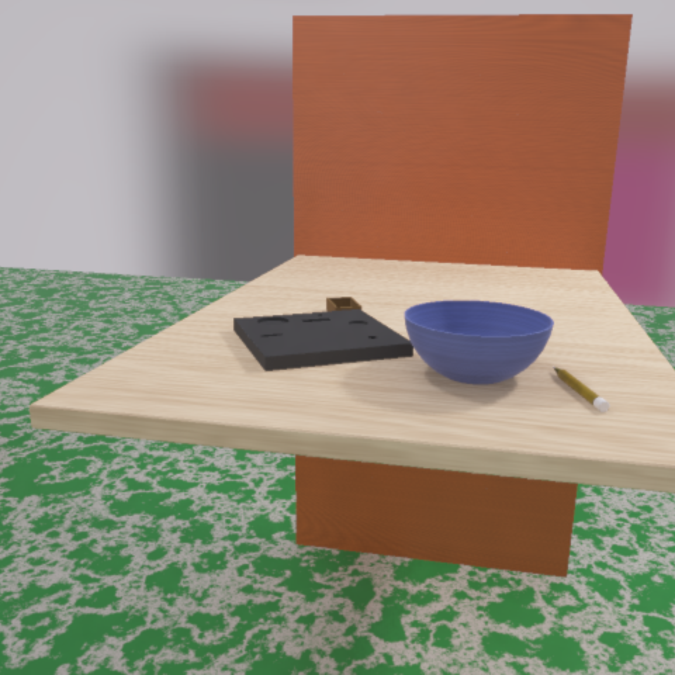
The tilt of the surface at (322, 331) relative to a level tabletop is 0°.
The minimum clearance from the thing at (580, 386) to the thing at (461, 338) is 1.4 inches.
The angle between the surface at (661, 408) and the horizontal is 0°.
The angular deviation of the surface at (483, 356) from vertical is 21°.
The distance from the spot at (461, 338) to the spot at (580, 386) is 6.5 inches.
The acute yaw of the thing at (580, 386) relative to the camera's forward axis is 6°.
